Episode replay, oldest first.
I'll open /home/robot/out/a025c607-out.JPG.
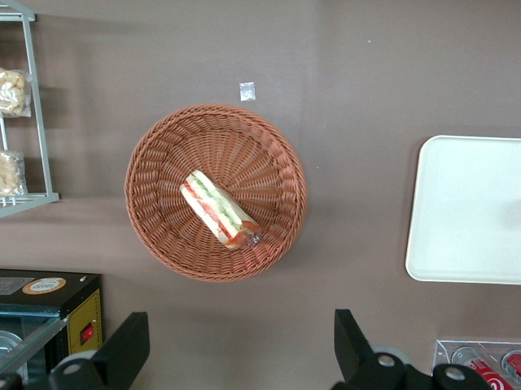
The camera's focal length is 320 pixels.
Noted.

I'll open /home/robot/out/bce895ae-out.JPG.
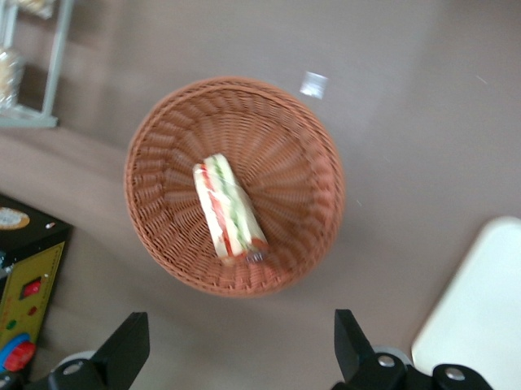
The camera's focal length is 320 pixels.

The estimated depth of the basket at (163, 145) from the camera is 43.8 cm.
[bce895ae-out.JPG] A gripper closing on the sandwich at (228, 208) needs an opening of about 5.9 cm.
